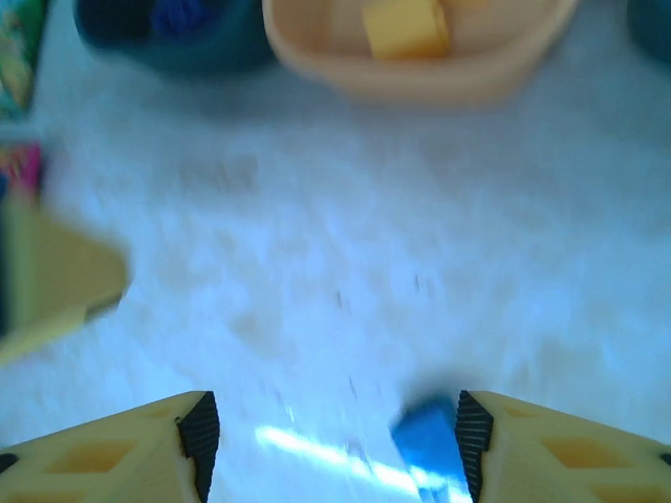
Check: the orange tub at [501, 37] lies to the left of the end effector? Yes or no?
No

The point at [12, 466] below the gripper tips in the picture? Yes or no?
Yes

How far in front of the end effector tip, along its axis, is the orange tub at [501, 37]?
20.7 cm

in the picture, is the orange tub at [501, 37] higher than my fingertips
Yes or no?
Yes

